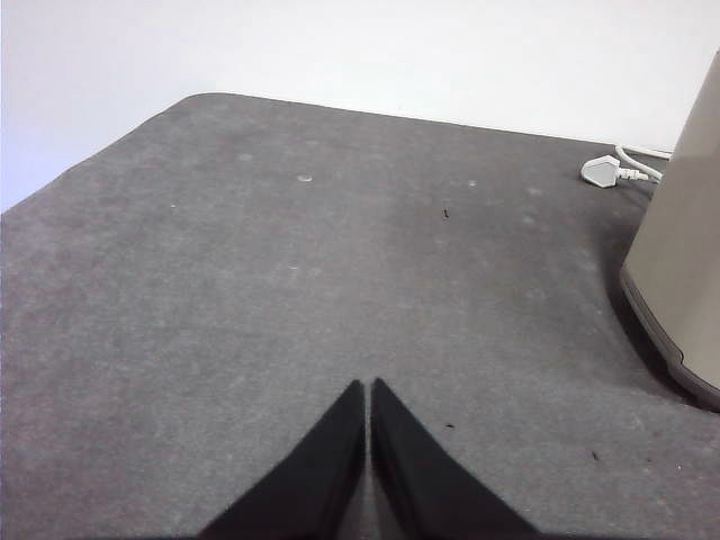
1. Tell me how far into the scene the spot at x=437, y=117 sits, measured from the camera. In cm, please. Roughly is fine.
approx. 72 cm
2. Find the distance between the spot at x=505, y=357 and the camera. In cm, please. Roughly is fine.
approx. 32 cm
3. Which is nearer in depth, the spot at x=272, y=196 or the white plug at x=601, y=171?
the spot at x=272, y=196
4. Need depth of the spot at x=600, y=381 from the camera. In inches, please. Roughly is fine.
approx. 12 in
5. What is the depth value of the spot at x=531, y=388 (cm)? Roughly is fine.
approx. 30 cm
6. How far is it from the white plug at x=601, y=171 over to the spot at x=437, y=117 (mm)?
approx. 246 mm
